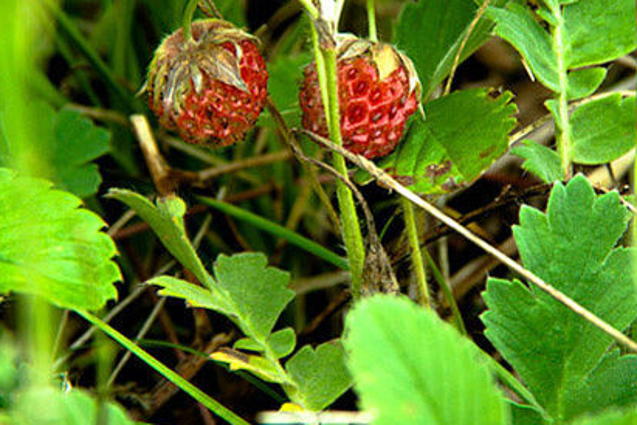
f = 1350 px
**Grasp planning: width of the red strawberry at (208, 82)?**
~1.4 cm

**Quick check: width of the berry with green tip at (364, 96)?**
~1.3 cm

